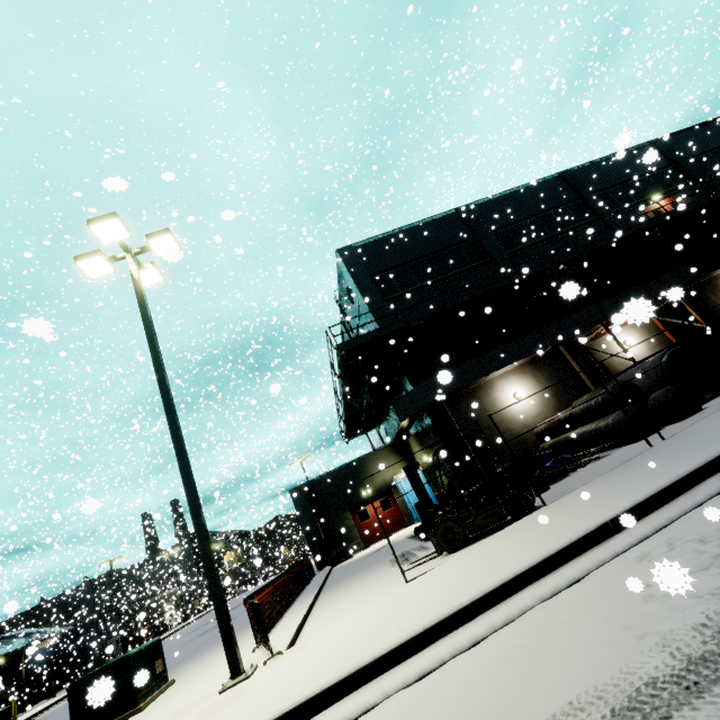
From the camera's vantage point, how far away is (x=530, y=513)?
7.33 metres

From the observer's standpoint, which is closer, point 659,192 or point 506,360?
point 506,360

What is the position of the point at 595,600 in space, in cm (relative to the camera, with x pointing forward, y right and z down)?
(349, 228, 233)

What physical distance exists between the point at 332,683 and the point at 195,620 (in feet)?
179

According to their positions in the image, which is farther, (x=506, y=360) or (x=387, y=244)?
(x=387, y=244)

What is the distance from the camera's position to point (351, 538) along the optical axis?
22.0m

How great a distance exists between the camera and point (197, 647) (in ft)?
44.0

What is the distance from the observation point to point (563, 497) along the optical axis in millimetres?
7328

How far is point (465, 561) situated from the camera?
6.17m

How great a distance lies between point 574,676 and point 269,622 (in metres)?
8.67

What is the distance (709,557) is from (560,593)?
1430 millimetres

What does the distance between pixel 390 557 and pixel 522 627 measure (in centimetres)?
1000

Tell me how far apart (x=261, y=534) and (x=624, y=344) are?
76857 millimetres

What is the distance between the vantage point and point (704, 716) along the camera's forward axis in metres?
1.87

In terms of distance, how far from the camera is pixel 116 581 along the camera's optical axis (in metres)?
53.7

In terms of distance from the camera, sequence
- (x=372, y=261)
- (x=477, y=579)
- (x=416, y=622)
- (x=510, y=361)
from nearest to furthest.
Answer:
1. (x=416, y=622)
2. (x=477, y=579)
3. (x=510, y=361)
4. (x=372, y=261)

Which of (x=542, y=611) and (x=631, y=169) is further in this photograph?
(x=631, y=169)

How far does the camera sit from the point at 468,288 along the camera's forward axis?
20078 millimetres

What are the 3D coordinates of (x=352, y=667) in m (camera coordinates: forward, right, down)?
(4.02, -0.08, 3.44)

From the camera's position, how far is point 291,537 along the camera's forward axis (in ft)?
249

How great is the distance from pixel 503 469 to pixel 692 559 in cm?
495

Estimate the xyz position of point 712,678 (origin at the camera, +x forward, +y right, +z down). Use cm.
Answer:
(207, 202, 183)

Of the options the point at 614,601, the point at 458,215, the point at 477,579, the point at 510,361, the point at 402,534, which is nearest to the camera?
the point at 614,601
